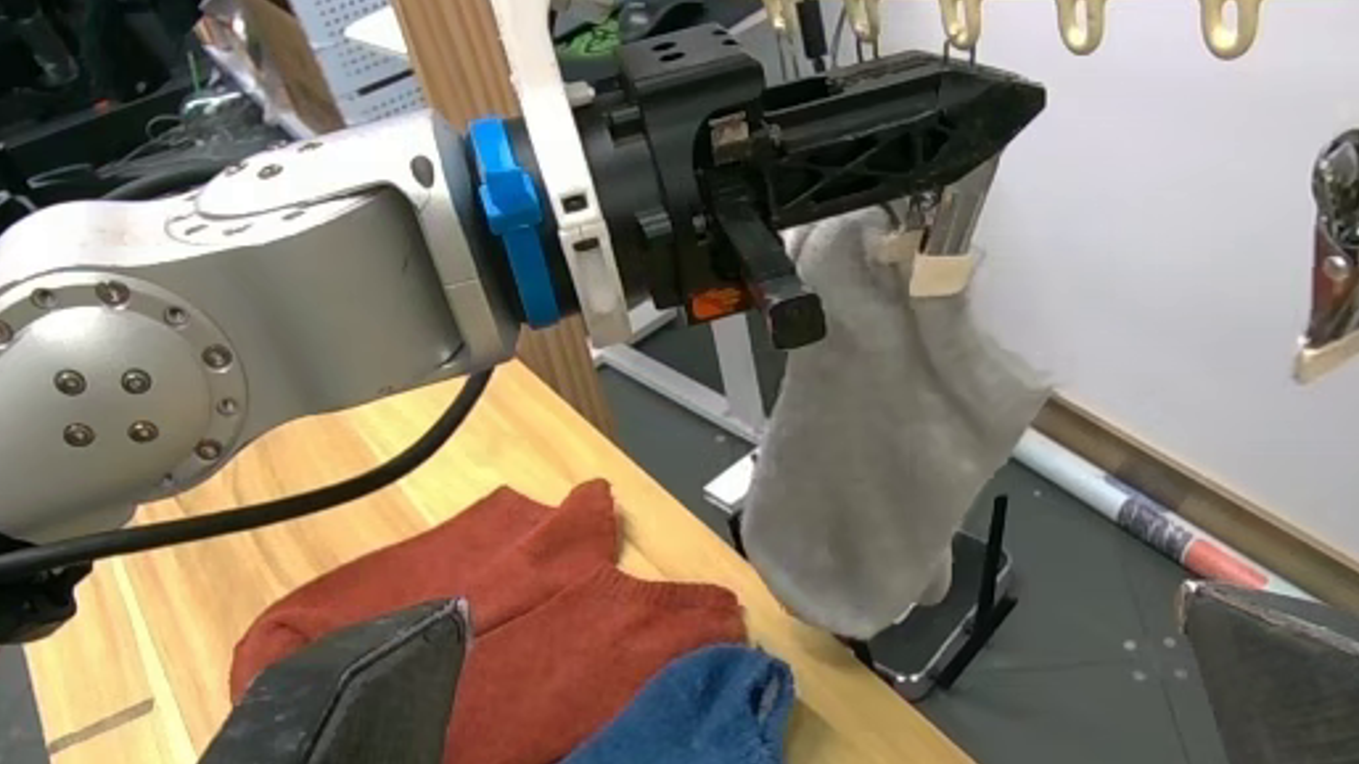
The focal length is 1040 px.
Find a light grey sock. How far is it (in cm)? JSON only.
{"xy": [894, 416], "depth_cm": 34.3}
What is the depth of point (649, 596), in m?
0.447
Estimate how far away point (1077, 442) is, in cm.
132.7
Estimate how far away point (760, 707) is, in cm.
38.6
